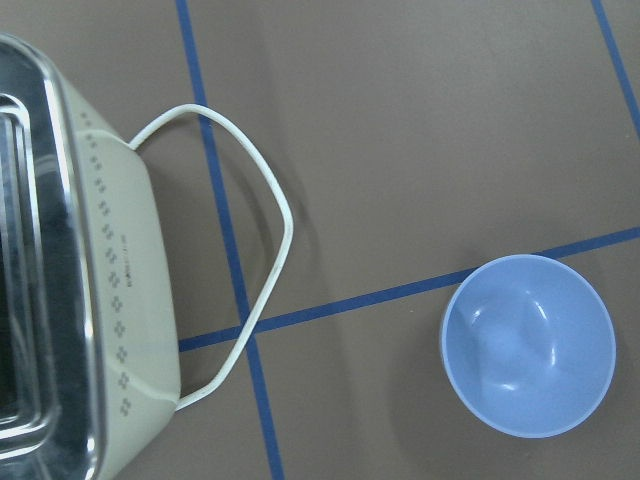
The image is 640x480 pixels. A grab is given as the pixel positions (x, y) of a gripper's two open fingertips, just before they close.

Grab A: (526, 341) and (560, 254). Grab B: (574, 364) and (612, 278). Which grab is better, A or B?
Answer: A

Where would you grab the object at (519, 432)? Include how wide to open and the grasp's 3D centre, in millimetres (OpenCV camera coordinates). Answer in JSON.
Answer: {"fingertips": [[498, 368], [501, 458]], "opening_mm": 69, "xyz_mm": [144, 136, 370]}

